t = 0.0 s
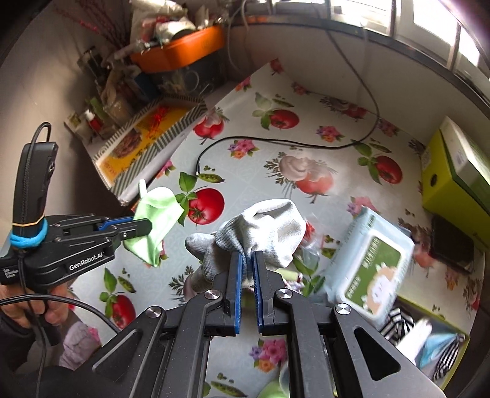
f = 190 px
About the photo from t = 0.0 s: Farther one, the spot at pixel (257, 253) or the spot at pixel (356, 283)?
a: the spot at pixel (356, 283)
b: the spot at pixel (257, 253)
a

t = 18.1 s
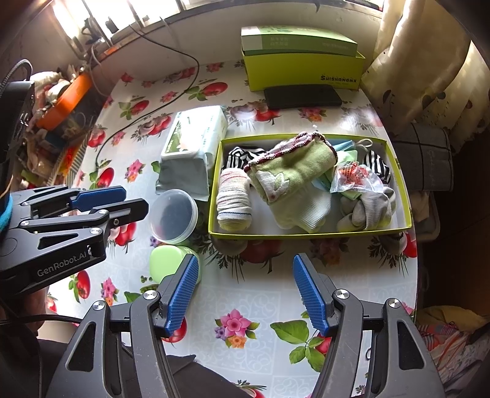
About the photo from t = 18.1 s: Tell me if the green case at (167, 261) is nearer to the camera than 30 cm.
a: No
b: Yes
b

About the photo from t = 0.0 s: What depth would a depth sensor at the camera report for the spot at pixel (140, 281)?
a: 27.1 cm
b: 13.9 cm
a

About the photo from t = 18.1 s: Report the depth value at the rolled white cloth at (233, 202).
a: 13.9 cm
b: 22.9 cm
b

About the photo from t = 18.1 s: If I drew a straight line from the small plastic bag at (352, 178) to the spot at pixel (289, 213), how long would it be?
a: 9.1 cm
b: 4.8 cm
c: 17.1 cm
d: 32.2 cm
a

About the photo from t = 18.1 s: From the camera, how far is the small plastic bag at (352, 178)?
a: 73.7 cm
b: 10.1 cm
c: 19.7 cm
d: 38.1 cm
c

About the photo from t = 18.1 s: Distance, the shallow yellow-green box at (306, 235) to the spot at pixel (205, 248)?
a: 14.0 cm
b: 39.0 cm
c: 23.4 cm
a

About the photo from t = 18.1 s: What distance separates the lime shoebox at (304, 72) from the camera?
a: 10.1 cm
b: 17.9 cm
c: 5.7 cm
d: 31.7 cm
d

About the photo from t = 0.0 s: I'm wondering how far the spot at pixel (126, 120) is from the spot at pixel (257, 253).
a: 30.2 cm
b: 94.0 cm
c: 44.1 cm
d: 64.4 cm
d

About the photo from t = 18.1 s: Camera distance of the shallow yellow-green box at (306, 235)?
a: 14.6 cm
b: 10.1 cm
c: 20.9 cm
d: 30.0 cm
c

